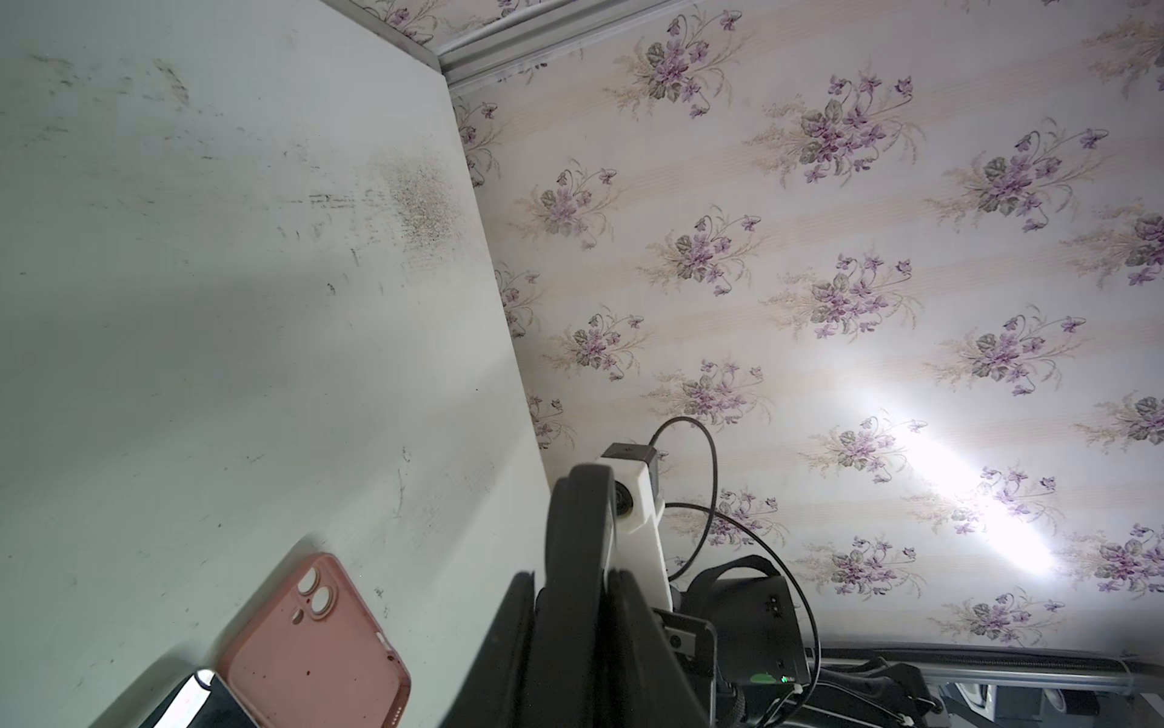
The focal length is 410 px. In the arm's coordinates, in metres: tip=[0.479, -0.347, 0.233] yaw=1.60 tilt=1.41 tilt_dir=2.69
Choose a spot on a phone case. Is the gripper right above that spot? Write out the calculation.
Phone case: pixel (313, 668)
Where the gripper would land: (29, 617)
Gap right in the picture ≈ 0.142 m
Gap up in the picture ≈ -0.018 m
Picture right, in the arm's axes = (cos(yaw), sin(yaw)) = (cos(1.60), sin(1.60)) = (-0.029, 1.000)
Picture up, in the arm's axes = (-sin(yaw), cos(yaw)) = (-1.000, -0.029)
Move = gap right × picture right + gap up × picture up = 0.142 × (-0.029, 1.000) + (-0.018) × (-1.000, -0.029) = (0.014, 0.143) m
Target = tip + move = (0.479, -0.347) + (0.014, 0.143) = (0.493, -0.204) m
Distance to move = √(0.014² + 0.143²) = 0.144 m
Lined up (within 0.02 m)? 0.144 ≥ 0.02, so no
